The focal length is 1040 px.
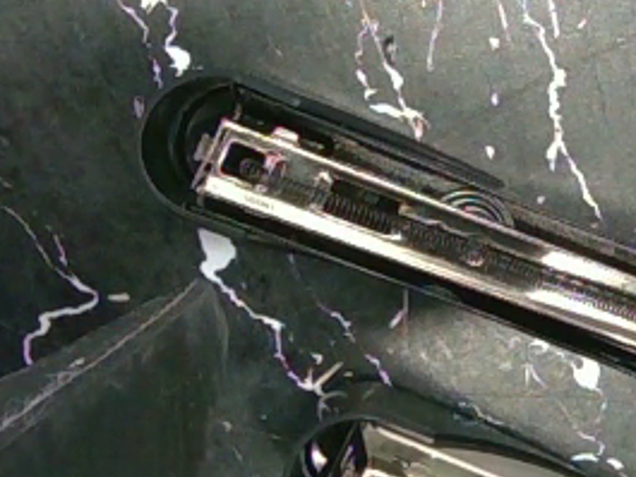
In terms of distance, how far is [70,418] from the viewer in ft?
0.36

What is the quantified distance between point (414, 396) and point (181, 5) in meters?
0.09

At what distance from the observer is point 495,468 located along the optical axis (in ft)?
0.65

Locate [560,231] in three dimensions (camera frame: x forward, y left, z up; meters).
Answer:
(0.192, -0.046, 0.001)

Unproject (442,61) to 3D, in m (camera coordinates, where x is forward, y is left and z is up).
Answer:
(0.203, -0.025, 0.035)

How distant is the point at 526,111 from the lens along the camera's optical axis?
0.676ft

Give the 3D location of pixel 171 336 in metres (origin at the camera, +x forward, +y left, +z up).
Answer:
(0.137, 0.017, -0.012)

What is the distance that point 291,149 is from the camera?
0.627ft

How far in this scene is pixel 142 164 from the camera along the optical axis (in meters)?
0.21

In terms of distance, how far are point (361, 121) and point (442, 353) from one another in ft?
0.17

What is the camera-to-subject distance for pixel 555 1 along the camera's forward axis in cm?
20.1

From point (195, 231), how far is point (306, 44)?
4.2cm

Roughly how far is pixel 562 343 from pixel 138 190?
86 millimetres

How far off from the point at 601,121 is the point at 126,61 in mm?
93

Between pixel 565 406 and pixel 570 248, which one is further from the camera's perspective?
pixel 565 406

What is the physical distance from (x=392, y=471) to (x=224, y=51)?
0.277 feet

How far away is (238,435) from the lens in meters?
0.22

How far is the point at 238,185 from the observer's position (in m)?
0.20

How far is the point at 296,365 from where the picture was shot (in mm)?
216
